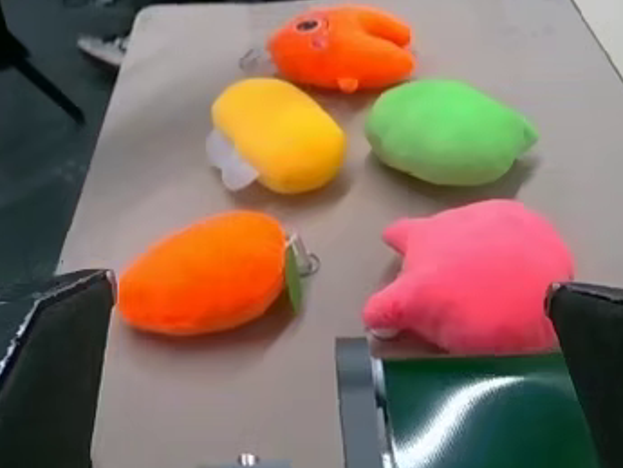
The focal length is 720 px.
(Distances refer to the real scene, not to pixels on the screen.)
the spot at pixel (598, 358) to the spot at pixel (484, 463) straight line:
16.9 centimetres
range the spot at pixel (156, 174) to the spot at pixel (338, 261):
14.9 centimetres
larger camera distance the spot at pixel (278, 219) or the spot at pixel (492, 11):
the spot at pixel (492, 11)
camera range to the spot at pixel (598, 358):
9.2 centimetres
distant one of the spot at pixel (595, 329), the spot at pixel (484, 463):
the spot at pixel (484, 463)
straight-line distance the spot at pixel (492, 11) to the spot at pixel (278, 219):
32.5 centimetres
